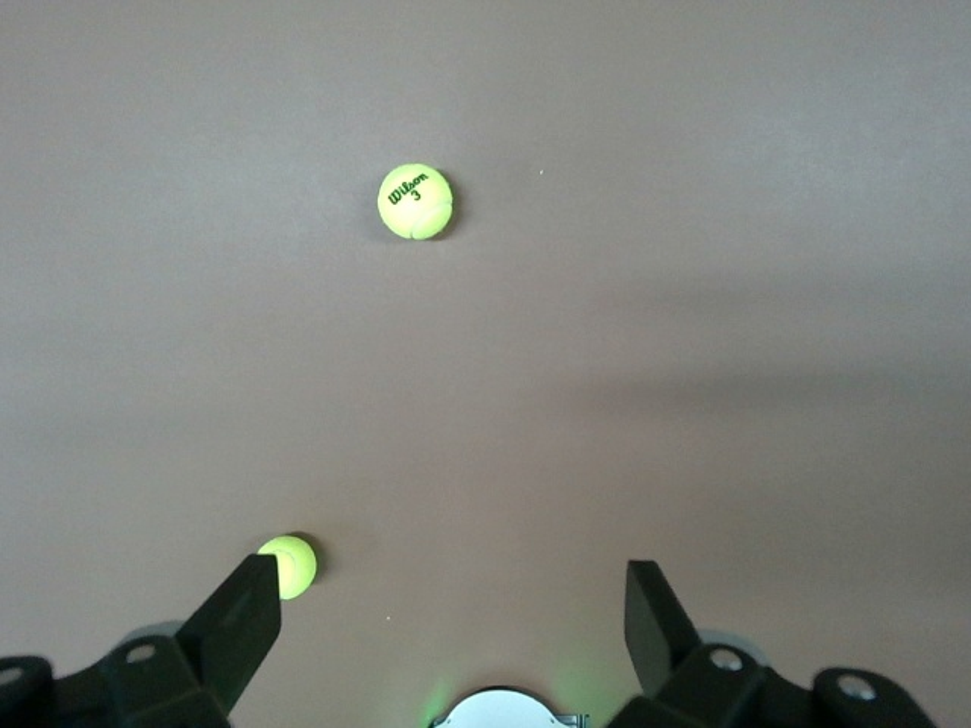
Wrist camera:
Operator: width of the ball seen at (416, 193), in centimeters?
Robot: 6.6
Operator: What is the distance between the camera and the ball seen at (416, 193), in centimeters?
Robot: 52.9
